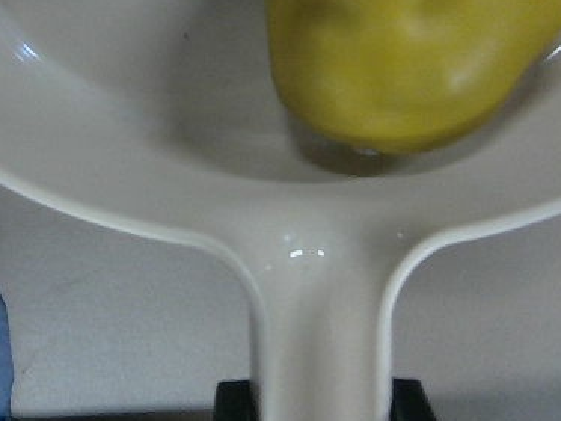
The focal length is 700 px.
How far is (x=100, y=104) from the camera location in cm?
18.7

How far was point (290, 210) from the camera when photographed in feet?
0.515

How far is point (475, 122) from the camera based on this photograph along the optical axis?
0.150 meters

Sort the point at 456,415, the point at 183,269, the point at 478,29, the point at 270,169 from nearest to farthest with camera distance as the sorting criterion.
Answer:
1. the point at 478,29
2. the point at 270,169
3. the point at 183,269
4. the point at 456,415

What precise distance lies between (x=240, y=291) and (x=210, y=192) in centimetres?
6.7

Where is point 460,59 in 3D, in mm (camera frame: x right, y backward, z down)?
(36, -140, -30)

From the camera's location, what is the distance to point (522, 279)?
231 mm

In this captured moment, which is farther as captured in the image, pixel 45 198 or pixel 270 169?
pixel 270 169

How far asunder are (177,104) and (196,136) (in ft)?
0.034

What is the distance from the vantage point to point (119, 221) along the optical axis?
143 mm

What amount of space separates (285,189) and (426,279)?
80 millimetres

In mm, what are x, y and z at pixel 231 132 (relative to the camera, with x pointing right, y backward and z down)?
(-13, -192, -22)

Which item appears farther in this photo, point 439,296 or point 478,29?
point 439,296

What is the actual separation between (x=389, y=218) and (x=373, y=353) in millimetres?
30

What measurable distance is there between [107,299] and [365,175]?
9.7 cm

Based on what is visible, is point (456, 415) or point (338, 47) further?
point (456, 415)

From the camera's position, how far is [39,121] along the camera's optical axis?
169 millimetres

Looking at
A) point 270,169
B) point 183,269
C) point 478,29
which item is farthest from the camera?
point 183,269

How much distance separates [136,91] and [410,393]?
4.12 inches

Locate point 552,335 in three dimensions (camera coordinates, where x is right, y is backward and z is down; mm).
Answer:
(91, -238, 42)

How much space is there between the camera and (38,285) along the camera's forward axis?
222 millimetres

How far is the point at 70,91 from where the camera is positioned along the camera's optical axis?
185 millimetres

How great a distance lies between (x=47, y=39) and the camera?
0.183 metres
